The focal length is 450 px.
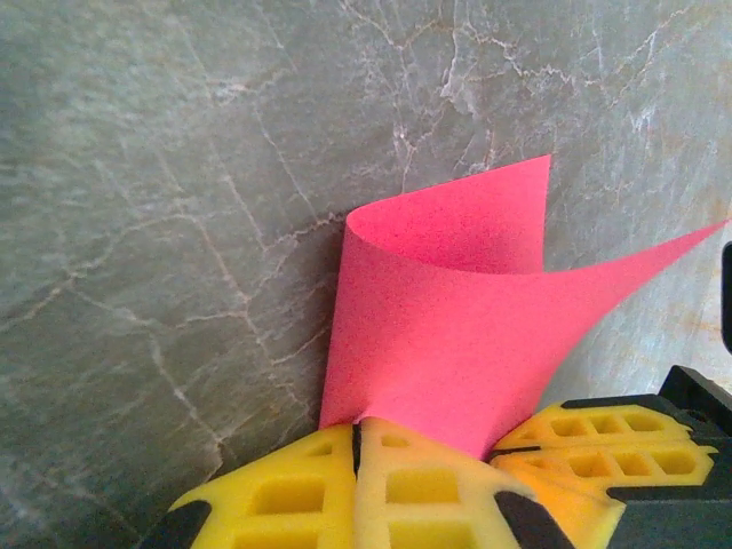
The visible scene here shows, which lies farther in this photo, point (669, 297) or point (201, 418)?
point (669, 297)

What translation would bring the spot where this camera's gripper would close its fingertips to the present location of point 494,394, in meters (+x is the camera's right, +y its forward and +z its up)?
(0.038, 0.037, 0.000)

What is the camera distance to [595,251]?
0.185m

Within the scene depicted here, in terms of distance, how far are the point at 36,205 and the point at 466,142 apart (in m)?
0.084

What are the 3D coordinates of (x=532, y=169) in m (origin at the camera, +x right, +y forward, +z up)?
(0.049, 0.127, 0.030)

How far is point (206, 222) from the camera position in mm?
63

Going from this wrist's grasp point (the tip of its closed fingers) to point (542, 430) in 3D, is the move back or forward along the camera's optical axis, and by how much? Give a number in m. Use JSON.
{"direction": "forward", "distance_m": 0.060}

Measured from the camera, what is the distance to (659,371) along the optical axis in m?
0.369

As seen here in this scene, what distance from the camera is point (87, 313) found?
0.055m

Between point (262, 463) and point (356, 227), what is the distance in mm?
43

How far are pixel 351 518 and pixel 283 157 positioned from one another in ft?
0.171

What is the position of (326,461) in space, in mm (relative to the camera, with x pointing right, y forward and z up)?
(-6, 73, -30)

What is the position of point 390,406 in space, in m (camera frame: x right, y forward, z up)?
(0.007, 0.100, -0.029)

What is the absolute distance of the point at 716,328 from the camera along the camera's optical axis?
21.19 inches

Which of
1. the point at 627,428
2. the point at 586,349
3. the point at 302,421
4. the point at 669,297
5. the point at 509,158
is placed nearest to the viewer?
the point at 302,421

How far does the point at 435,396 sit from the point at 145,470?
0.223 feet

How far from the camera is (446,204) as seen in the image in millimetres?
101

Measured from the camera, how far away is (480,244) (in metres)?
0.114

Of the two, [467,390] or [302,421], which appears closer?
[302,421]

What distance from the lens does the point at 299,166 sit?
7.2 cm

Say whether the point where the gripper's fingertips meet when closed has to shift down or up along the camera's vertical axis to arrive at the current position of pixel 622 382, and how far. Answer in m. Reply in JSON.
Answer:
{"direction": "down", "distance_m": 0.032}

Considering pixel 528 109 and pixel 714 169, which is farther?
pixel 714 169

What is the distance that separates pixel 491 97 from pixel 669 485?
116 millimetres

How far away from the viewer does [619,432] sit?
14.8 centimetres

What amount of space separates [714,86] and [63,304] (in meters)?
0.358

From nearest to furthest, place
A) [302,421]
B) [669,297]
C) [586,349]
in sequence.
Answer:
[302,421]
[586,349]
[669,297]

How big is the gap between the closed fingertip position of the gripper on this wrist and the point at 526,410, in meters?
0.086
